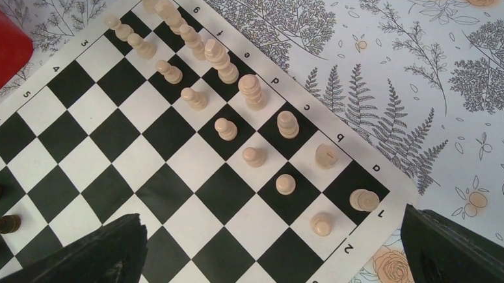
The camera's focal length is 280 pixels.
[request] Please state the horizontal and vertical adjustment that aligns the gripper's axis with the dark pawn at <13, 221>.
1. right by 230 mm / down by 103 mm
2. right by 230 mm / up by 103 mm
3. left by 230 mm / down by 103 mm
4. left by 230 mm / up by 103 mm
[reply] 3. left by 230 mm / down by 103 mm
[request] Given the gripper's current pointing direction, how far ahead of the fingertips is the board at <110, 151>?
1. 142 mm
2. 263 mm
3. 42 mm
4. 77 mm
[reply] 1. 142 mm
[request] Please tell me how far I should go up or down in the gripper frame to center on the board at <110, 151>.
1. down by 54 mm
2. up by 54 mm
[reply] 1. down by 54 mm
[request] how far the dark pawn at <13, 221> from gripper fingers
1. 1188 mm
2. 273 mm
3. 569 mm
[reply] 2. 273 mm
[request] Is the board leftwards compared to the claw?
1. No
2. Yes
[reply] 2. Yes
